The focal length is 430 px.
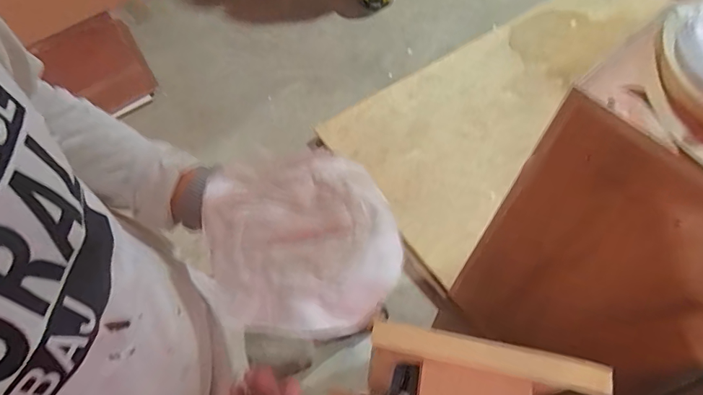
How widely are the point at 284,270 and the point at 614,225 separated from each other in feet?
1.770

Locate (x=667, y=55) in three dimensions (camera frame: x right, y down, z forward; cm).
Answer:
(39.3, -17.7, 54.0)

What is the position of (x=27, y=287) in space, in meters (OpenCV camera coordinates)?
(-0.168, 0.046, 0.224)

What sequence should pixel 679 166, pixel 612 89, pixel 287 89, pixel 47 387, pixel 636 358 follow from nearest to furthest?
pixel 47 387, pixel 679 166, pixel 612 89, pixel 636 358, pixel 287 89

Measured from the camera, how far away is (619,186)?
0.606 meters

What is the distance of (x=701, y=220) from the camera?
1.693 ft

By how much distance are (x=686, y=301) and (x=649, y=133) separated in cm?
27.6

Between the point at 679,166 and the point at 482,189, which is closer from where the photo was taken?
the point at 679,166

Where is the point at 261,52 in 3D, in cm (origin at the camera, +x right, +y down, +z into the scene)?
(-39.1, -63.3, 188.9)

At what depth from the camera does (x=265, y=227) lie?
0.392 metres

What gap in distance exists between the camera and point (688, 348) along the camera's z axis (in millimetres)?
674

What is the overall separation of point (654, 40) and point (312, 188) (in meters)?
0.507

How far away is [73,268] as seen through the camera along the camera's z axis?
0.255 m

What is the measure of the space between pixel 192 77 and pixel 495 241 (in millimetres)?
1450

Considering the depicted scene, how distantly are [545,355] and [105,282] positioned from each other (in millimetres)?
345

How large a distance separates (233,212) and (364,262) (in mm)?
129

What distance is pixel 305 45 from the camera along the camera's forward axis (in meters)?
1.921

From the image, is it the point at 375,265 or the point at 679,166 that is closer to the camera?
the point at 375,265

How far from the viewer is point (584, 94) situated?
0.545 metres

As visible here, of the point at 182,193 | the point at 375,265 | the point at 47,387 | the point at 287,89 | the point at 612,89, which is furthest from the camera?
the point at 287,89

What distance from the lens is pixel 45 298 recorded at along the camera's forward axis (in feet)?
0.771

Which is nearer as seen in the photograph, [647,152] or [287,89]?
[647,152]

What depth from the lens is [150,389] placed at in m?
0.326
